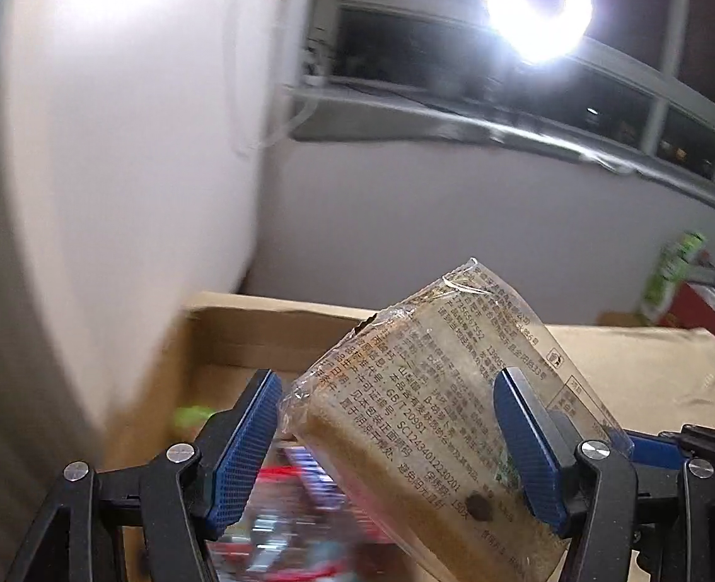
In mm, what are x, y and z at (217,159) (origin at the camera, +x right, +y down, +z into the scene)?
(-190, -173, 475)

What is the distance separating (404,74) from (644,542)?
4.991ft

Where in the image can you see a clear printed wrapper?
[429, 428]

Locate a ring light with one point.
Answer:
(540,2)

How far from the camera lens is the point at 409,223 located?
0.817 metres

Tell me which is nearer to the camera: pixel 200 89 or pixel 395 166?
pixel 200 89

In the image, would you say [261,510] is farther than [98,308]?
No

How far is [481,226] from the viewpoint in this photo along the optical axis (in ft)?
2.690

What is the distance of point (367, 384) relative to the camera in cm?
11.1

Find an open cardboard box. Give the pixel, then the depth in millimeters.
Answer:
(246, 339), 327 millimeters

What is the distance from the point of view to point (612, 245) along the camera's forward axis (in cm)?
84.2

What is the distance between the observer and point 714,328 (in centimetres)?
64.9

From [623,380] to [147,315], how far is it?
0.516 metres

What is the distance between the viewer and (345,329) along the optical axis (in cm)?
32.4

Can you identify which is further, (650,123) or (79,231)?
(650,123)

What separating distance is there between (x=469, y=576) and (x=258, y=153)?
726 millimetres

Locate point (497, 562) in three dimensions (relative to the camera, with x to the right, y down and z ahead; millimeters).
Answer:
(40, 83, 90)

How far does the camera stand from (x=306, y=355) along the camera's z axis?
33.5 centimetres

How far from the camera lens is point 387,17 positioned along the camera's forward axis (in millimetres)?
1175

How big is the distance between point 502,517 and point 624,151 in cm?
172.1
